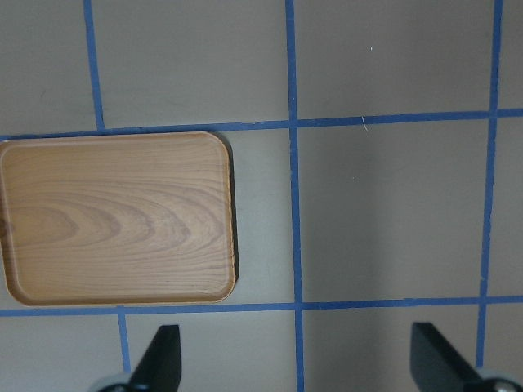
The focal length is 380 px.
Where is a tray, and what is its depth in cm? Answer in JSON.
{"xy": [114, 216], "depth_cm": 49.8}
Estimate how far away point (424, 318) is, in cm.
50.6
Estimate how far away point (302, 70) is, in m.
0.46
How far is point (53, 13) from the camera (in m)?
0.46
